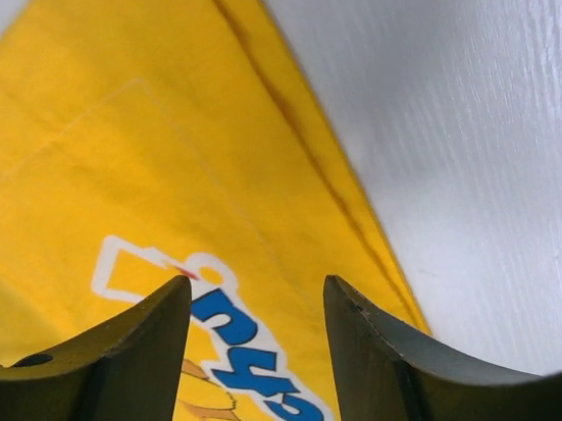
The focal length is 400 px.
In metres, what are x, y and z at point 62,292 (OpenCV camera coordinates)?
(-0.165, 0.062, 0.292)

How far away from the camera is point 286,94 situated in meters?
0.144

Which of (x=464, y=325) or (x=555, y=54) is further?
(x=464, y=325)

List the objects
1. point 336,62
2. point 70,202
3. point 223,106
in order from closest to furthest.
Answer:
point 336,62 → point 223,106 → point 70,202

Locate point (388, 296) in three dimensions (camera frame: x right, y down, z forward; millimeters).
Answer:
(50, 40, 186)

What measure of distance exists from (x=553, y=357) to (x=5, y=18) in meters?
0.277

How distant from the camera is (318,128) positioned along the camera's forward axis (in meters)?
0.148

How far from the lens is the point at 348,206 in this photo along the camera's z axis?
0.164m

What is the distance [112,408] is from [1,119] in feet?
0.631

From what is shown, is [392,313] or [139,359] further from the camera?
[392,313]

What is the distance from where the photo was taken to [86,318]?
0.306m

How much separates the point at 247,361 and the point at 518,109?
21.3cm

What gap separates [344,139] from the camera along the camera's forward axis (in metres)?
0.149

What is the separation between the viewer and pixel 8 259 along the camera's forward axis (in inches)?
11.42

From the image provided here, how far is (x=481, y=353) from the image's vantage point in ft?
0.627

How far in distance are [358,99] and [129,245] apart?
0.516 feet

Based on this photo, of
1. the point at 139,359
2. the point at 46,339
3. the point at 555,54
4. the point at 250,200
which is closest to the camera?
the point at 139,359

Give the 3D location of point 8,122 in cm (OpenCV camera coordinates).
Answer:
(-14.0, -4.5, 20.0)

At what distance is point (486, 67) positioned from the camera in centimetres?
12.0

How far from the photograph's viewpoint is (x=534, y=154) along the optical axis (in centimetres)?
13.0

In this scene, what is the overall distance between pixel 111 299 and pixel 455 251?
22.4 centimetres

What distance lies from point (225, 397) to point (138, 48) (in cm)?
26.2

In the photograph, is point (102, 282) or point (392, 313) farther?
point (102, 282)
